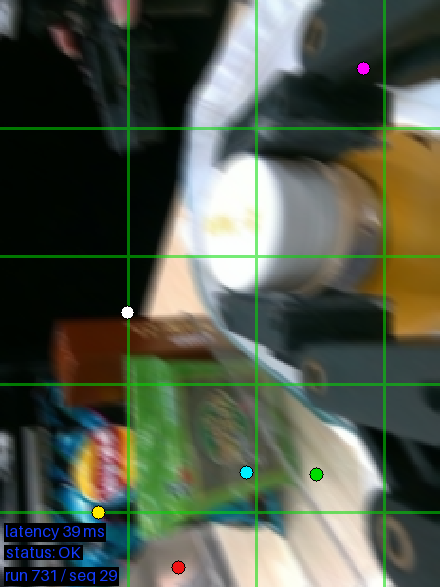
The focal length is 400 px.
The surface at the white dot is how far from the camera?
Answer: About 147.0 cm.
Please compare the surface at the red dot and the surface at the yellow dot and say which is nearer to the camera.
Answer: The surface at the yellow dot.
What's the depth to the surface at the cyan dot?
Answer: About 31.9 cm.
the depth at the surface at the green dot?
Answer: About 34.5 cm.
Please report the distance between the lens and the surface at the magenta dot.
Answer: About 6.2 cm.
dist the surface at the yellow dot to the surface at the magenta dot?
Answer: About 33.0 cm.
